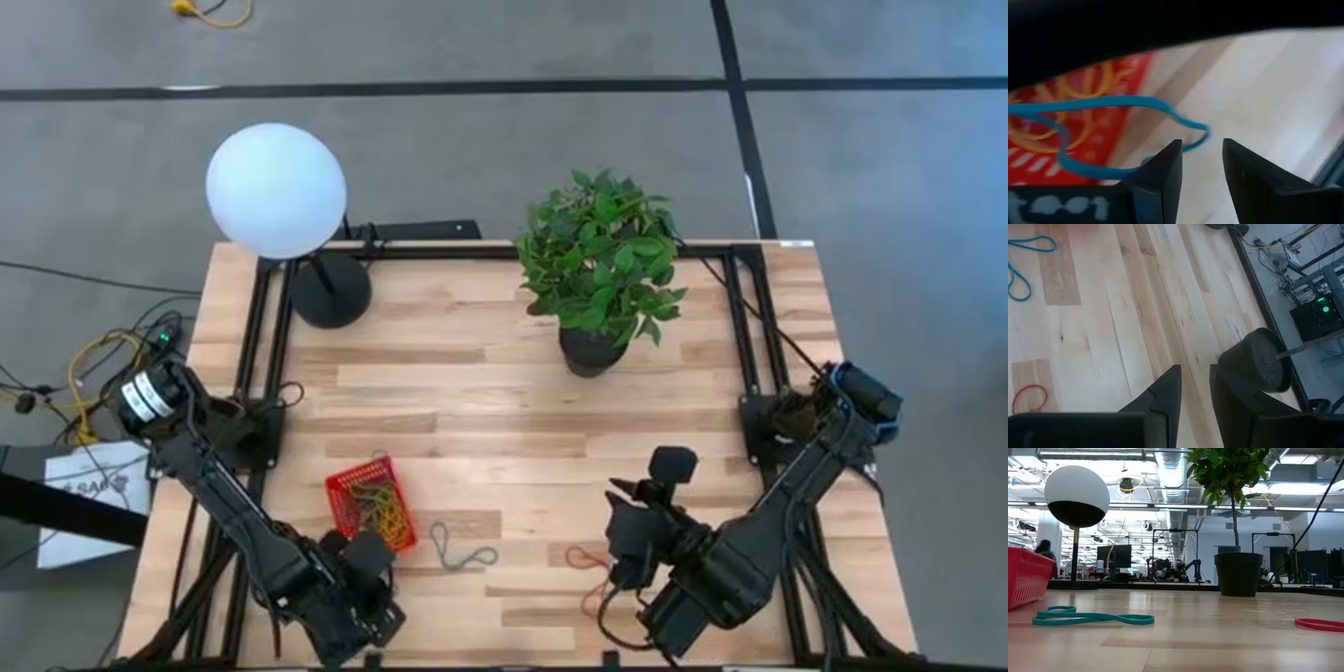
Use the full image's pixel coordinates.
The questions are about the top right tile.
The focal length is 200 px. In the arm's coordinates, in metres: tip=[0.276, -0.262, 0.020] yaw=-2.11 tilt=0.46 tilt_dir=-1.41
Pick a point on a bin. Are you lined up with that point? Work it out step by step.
Bin: pixel (1021, 167)
Going straight down, the gripper lands at: (1186, 139)
Gap right in the picture ≈ -0.090 m
Gap up in the picture ≈ -0.009 m
Picture right, in the arm's axes = (cos(yaw), sin(yaw)) = (cos(-2.11), sin(-2.11)) = (-0.513, -0.858)
Picture up, in the arm's axes = (-sin(yaw), cos(yaw)) = (0.858, -0.513)
Move = gap right × picture right + gap up × picture up = -0.090 × (-0.513, -0.858) + (-0.009) × (0.858, -0.513) = (0.038, 0.082) m
New position = tip + move = (0.276, -0.262) + (0.038, 0.082) = (0.314, -0.180) m
Length of the move = √(0.038² + 0.082²) = 0.090 m
Lined up (within 0.02 m)? 0.090 ≥ 0.02, so no
